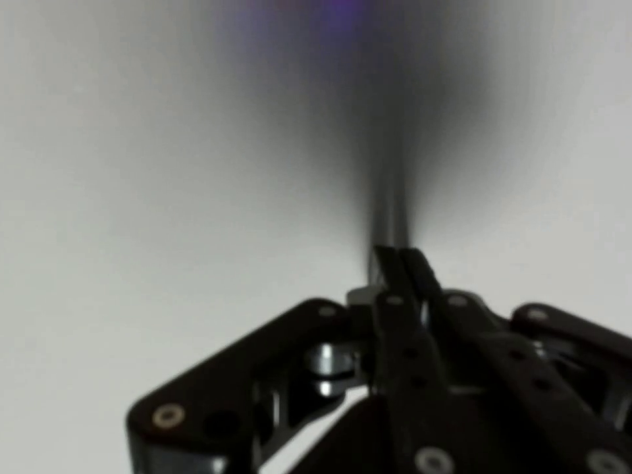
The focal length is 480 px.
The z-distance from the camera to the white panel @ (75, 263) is 8.6 in.
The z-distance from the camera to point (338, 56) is 7.5 in.
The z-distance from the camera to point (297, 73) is 7.5 in.
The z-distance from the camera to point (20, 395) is 9.5 in.
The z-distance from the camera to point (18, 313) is 9.0 in.
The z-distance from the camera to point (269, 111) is 7.7 in.
